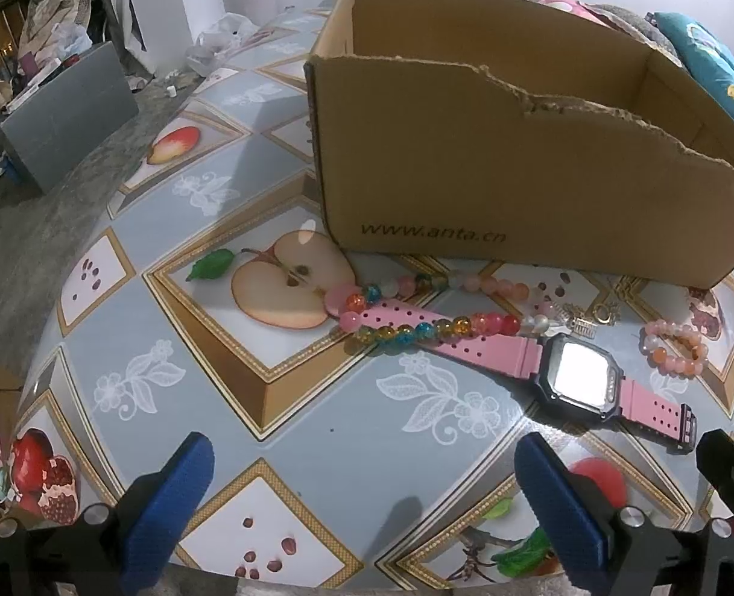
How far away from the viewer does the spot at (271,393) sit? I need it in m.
0.163 metres.
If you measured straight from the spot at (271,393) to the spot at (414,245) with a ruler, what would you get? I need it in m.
0.105 metres.
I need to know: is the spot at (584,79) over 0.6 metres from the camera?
No.
